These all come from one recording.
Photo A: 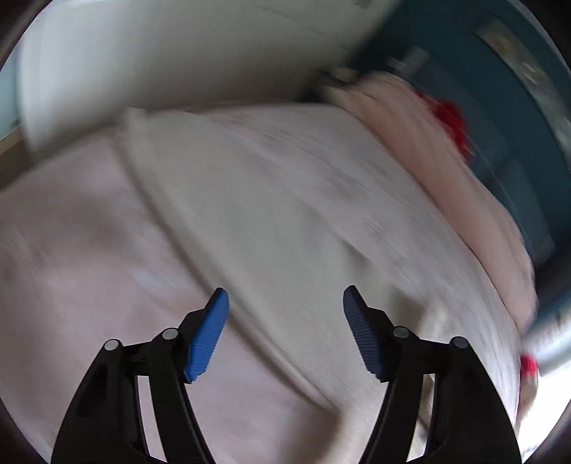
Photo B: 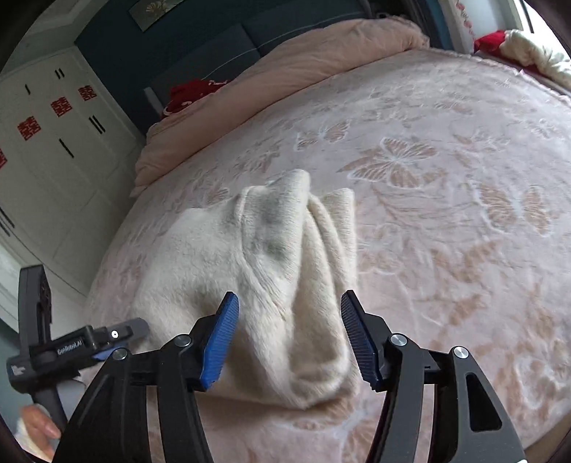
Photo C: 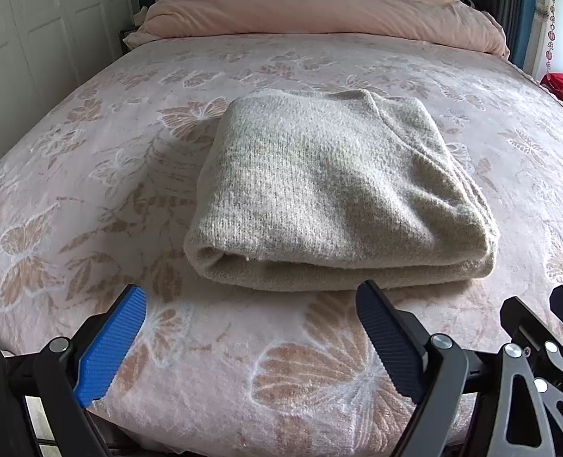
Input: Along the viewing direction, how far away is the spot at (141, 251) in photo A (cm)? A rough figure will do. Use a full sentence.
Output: The camera sees the spot at (141, 251) in photo A at a depth of 14 cm.
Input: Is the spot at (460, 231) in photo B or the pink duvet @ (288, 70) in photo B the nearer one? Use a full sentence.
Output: Of the spot at (460, 231) in photo B and the pink duvet @ (288, 70) in photo B, the one in front from the camera's view is the spot at (460, 231) in photo B.
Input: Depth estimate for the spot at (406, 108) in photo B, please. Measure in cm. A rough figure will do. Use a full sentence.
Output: From the lens, the spot at (406, 108) in photo B is about 36 cm away.
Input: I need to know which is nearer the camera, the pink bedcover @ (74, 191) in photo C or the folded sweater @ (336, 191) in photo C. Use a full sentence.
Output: Weighing the pink bedcover @ (74, 191) in photo C against the folded sweater @ (336, 191) in photo C for camera distance, the nearer is the folded sweater.
